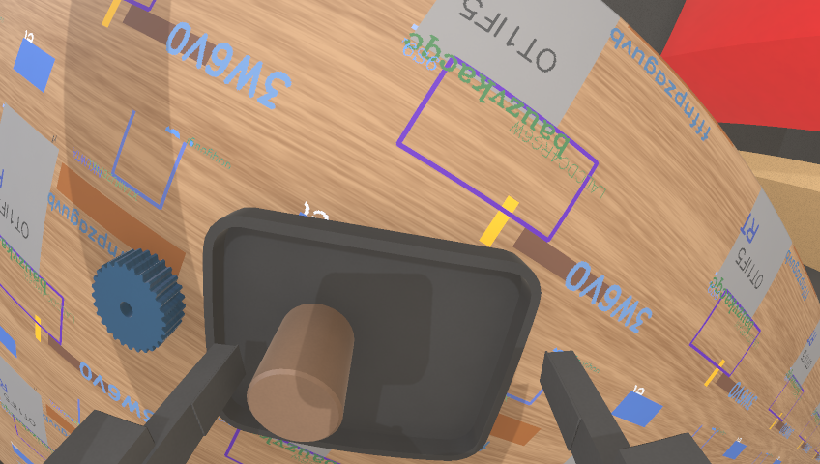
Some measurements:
Query: Say the move that gets the fingers lined up with the gear at (145, 297).
(A) left by 92mm, up by 13mm (B) right by 92mm, up by 13mm
Result: (A) left by 92mm, up by 13mm
Query: With depth held fixed, what translation aligns the gripper with the tray at (396, 314)?
Result: right by 1mm, up by 2mm
Query: Is the cylinder at (304, 375) sitting left or right of the fingertips?
(A) left (B) right
Result: (A) left
Query: Compute the distance along the gripper's forward axis from the finger tips to the tray at (396, 314).
(A) 32mm (B) 63mm (C) 16mm (D) 124mm
Result: (A) 32mm
